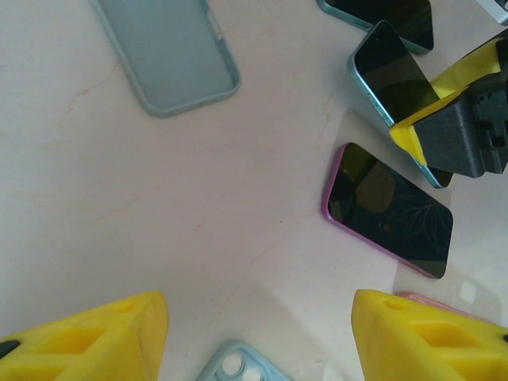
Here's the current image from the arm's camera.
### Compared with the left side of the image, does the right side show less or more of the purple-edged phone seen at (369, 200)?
more

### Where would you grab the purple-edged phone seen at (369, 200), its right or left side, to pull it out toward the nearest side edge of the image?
right

